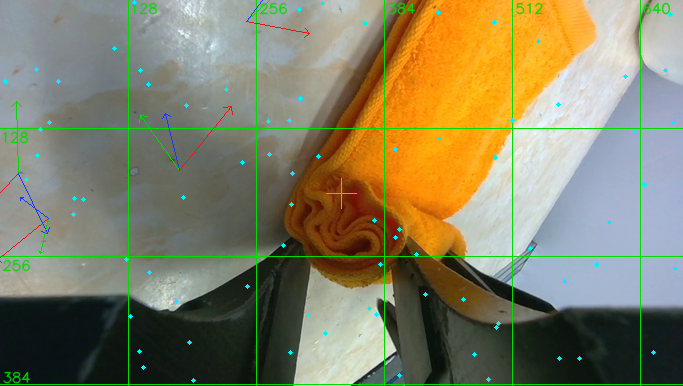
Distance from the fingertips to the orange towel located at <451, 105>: eight centimetres.
